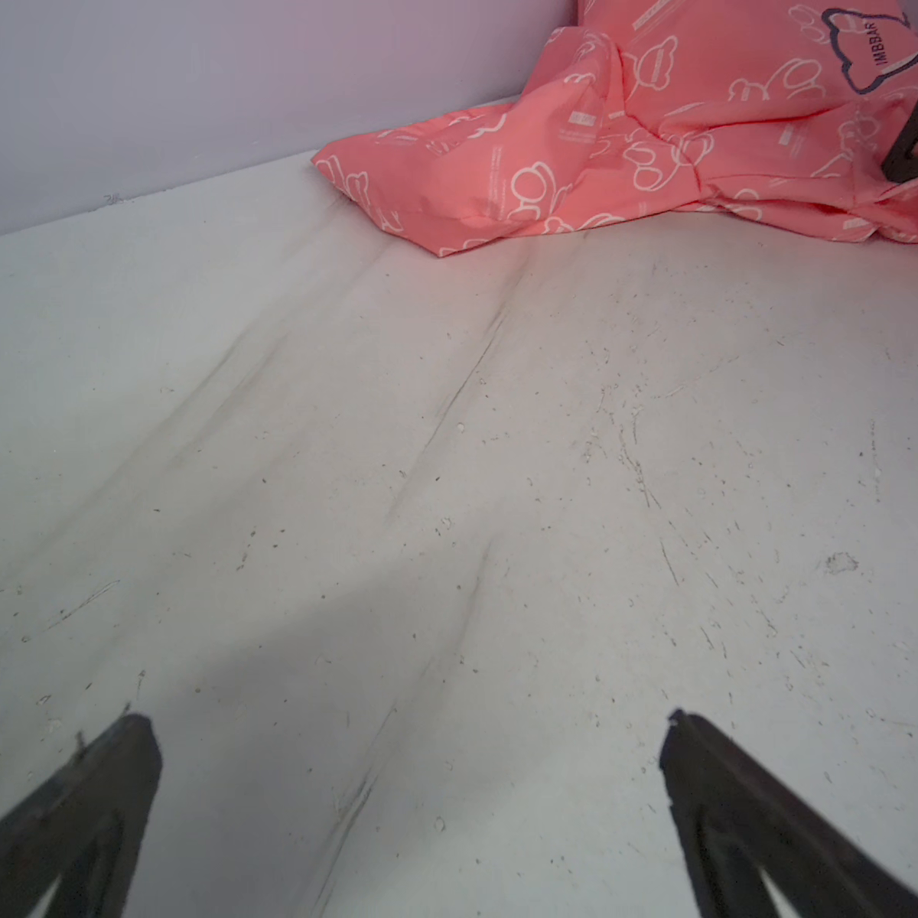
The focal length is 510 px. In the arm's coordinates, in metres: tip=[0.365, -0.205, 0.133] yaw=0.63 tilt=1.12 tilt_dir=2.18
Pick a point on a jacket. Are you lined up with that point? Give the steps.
Jacket: at (610, 160)
Where the gripper would land, going straight down: (413, 805)
Gap right in the image ≈ 0.152 m
Gap up in the image ≈ 0.398 m
Image right, in the arm's axes = (cos(yaw), sin(yaw)) = (cos(0.63), sin(0.63)) = (0.808, 0.589)
Image up, in the arm's axes = (-sin(yaw), cos(yaw)) = (-0.589, 0.808)
Move = gap right * image right + gap up * image up = 0.152 * (0.808, 0.589) + 0.398 * (-0.589, 0.808) = (-0.112, 0.411) m
New position = tip + move = (0.365, -0.205) + (-0.112, 0.411) = (0.253, 0.206) m
Distance to move = sqrt((-0.112)^2 + 0.411^2) = 0.426 m
Lined up (within 0.02 m)? 0.426 >= 0.02, so no
